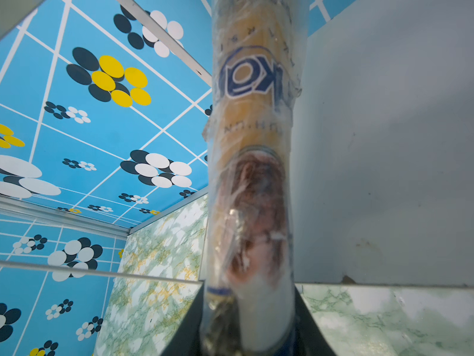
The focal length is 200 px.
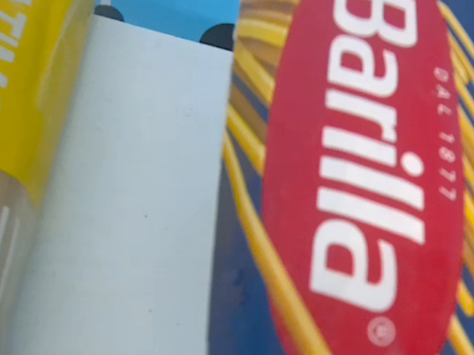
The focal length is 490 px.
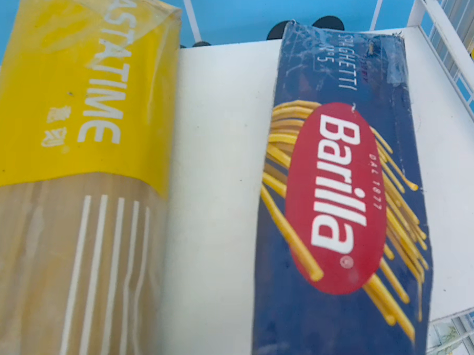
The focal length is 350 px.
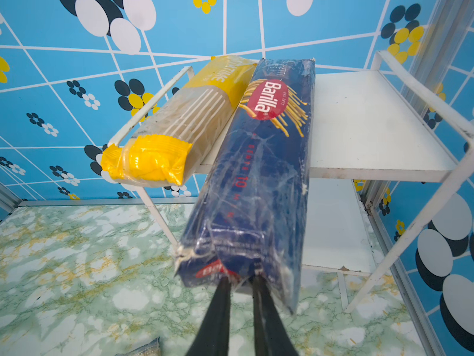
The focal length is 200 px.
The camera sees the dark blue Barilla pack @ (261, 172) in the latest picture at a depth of 10.5 centimeters.
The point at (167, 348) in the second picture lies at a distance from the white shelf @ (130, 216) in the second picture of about 5.3 centimeters.
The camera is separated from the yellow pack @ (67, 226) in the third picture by 15.1 centimeters.
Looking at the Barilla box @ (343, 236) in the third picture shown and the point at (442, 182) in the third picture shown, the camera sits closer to the Barilla box @ (343, 236) in the third picture shown.
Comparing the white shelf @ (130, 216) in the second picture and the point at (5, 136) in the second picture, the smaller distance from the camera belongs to the point at (5, 136) in the second picture.
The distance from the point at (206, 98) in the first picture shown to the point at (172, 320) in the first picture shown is 42.4 centimeters.
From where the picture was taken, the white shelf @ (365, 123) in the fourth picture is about 19.4 centimeters away.
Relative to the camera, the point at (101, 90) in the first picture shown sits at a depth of 34.1 centimeters.
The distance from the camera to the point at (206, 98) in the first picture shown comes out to 34.8 centimeters.
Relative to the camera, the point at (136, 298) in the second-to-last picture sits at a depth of 14.2 centimeters.
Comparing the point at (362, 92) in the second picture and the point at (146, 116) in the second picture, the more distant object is the point at (146, 116) in the second picture.
